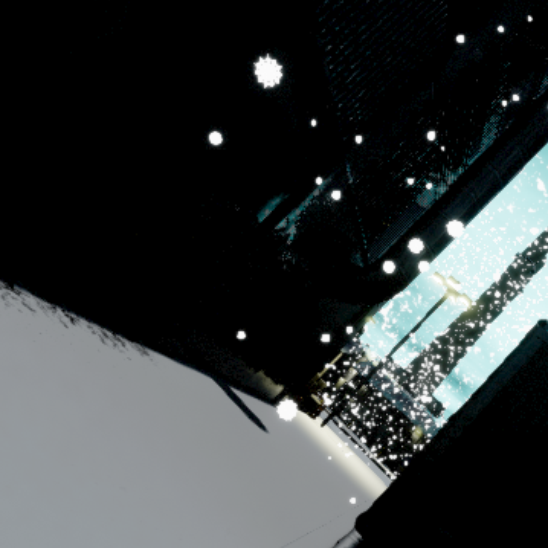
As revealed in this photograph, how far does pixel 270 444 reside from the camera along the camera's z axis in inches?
393

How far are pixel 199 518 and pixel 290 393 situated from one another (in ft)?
39.0

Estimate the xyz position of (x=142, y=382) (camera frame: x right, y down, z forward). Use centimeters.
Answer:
(-170, 150, 678)

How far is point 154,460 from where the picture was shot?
4.82 meters

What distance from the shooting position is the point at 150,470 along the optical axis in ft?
14.9

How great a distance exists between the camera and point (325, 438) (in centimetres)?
2060

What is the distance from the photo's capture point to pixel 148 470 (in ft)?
14.9

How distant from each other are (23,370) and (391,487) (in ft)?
11.3

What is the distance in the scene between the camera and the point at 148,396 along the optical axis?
648 cm

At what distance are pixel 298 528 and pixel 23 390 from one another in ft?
13.9

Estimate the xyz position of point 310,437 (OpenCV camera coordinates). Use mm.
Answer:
(1355, 5817, 16659)

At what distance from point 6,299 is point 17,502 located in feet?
10.3

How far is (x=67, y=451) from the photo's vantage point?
3800 mm

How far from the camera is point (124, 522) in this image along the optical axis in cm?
350

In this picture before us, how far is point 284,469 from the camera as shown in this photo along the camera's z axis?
356 inches

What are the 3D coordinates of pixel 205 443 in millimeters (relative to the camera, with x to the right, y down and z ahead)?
(-878, 2315, 6580)
